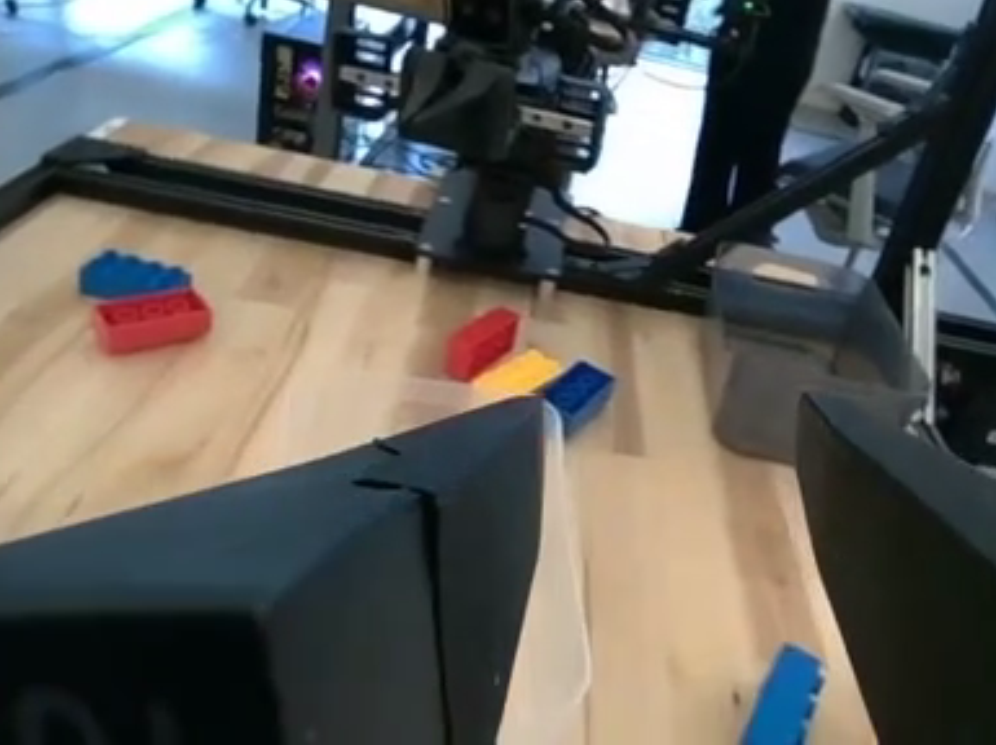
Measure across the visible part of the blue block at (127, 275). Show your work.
True span ≈ 7.4 cm
Opposite edges: (78, 275), (190, 275)
Apparent span = 190 − 78 = 112 px
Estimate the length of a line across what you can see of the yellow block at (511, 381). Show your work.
True span ≈ 5.5 cm
Opposite edges: (487, 394), (554, 360)
Apparent span = √((554 − 487)² + (394 − 360)²) = 75 px
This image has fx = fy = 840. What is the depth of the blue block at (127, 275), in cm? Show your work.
Depth = focal length × true span ÷ apparent span = 840 × 7.4 ÷ 112 = 55.5 cm
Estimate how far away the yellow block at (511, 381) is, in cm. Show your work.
Depth = focal length × true span ÷ apparent span = 840 × 5.5 ÷ 75 = 61.6 cm
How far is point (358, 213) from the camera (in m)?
0.760
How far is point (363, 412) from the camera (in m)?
0.543
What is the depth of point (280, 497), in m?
0.060
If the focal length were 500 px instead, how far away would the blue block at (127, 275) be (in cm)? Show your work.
Depth = focal length × true span ÷ apparent span = 500 × 7.4 ÷ 112 = 33.0 cm
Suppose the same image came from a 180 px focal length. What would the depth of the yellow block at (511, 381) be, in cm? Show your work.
Depth = focal length × true span ÷ apparent span = 180 × 5.5 ÷ 75 = 13.2 cm
